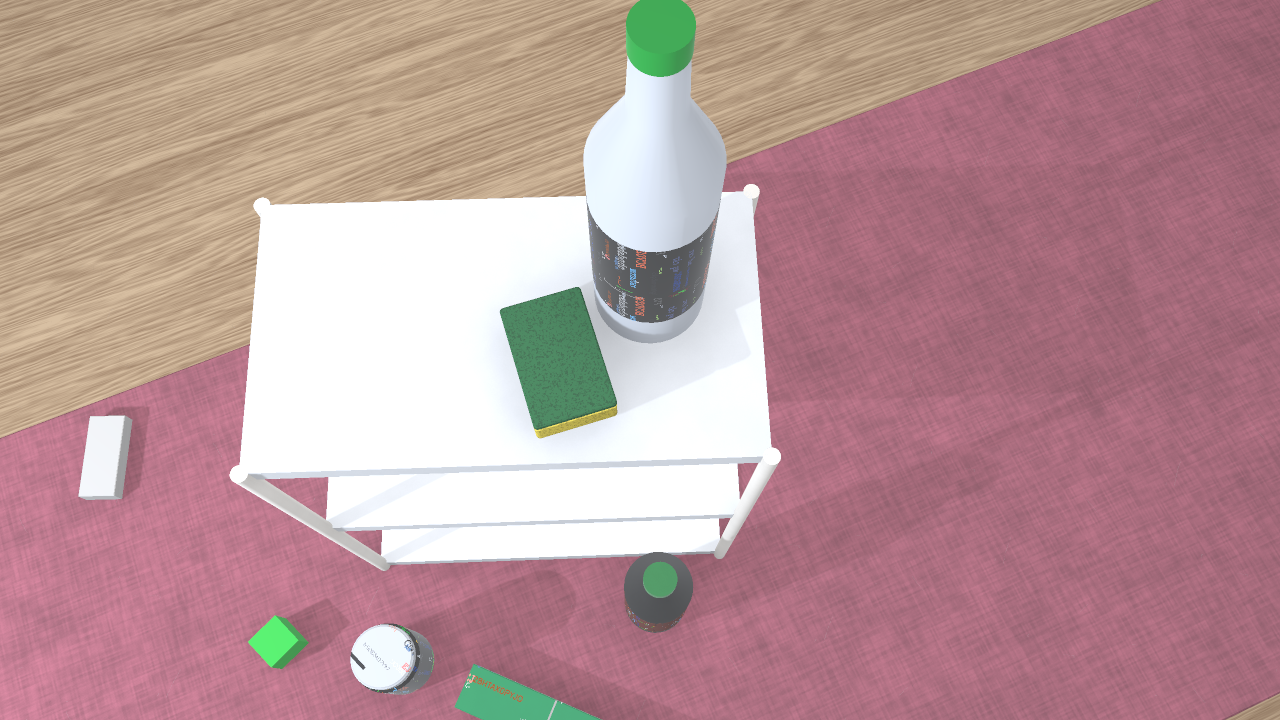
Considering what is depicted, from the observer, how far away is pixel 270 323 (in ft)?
2.392

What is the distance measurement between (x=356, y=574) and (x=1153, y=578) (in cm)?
83.3

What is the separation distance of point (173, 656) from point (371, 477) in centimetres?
35.9

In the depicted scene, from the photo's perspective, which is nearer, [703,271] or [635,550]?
[703,271]

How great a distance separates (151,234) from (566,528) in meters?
1.377

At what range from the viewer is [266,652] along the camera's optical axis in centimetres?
104.6

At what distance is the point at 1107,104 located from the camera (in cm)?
129.5

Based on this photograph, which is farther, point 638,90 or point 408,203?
point 408,203

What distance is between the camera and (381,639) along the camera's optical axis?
3.233 ft

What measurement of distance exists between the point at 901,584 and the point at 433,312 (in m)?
0.620

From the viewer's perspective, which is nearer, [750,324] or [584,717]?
[750,324]

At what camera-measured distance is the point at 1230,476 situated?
1.148m

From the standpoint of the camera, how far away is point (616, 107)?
52.7 centimetres

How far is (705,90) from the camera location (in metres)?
2.194

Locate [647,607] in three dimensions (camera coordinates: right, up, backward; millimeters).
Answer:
(7, -223, -956)

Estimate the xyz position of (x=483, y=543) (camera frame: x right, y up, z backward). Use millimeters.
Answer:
(-162, -190, -1100)

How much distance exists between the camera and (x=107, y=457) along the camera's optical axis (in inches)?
44.23
